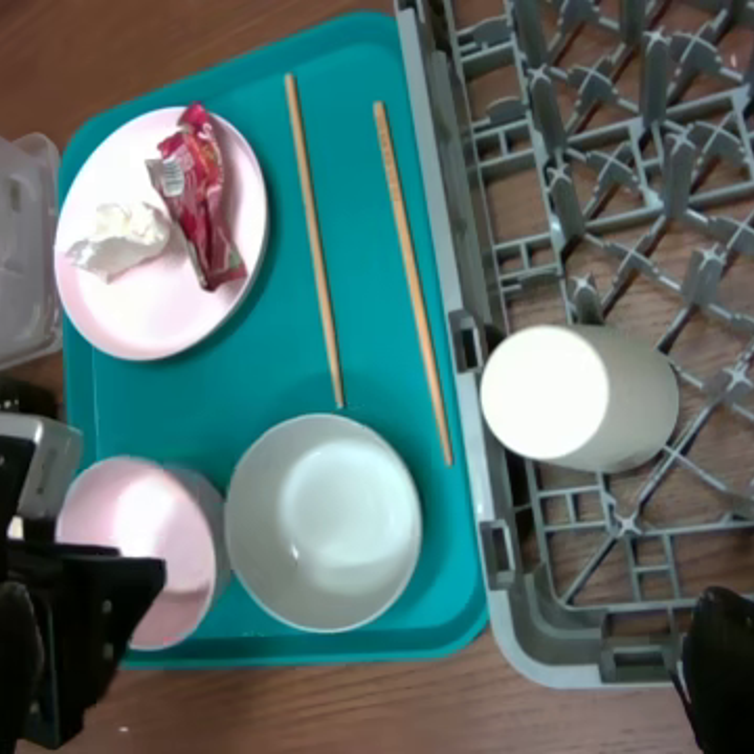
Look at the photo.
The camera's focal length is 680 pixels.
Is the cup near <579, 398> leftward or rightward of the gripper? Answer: Right
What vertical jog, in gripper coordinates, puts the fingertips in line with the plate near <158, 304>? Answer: Down: 8.8 cm
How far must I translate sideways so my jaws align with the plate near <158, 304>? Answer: Left: 14.9 cm
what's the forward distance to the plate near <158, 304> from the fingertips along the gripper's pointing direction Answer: Around 39.7 cm
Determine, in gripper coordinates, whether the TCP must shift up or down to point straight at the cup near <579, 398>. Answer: Down
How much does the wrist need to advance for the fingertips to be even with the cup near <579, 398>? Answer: Around 17.5 cm
